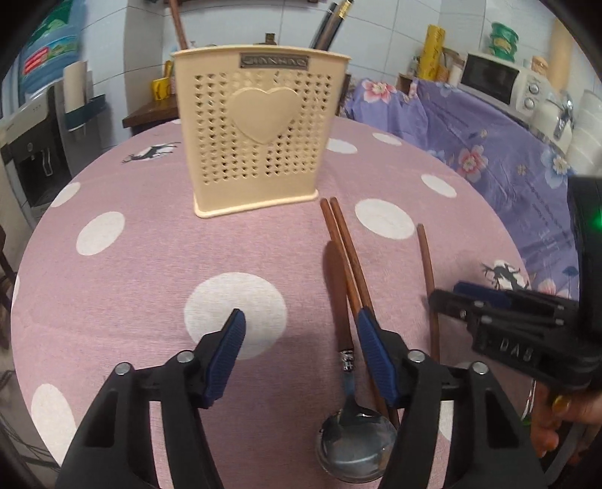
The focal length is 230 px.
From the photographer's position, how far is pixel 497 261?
221 mm

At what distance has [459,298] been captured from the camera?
133 mm

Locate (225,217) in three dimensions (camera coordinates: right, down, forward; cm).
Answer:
(-7.3, -3.4, 21.3)

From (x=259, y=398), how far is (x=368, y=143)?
0.451 meters

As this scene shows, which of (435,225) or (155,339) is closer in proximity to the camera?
(155,339)

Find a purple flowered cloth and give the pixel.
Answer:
(489, 131)

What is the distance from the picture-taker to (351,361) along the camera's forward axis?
129mm

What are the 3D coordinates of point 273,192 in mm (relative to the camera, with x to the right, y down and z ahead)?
(-27, -60, 221)

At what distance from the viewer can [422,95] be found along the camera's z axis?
0.818 metres

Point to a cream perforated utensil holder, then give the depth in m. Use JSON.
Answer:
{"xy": [260, 135], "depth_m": 0.169}

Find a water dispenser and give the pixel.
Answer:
[29,150]

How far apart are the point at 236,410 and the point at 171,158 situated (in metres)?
0.343

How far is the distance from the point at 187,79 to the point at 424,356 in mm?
206

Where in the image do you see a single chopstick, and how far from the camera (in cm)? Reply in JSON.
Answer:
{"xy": [427, 271], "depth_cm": 19.4}

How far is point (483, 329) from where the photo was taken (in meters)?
0.086

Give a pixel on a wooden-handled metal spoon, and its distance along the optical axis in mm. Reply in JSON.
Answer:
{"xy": [338, 296], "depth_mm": 158}

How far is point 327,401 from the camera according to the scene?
0.115 metres

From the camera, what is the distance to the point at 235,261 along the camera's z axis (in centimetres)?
17.9

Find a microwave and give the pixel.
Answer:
(500,82)

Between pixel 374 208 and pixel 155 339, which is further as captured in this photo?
pixel 374 208

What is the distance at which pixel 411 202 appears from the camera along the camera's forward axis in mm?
277

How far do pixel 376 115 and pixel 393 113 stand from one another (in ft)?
0.227

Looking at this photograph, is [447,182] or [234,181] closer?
[234,181]
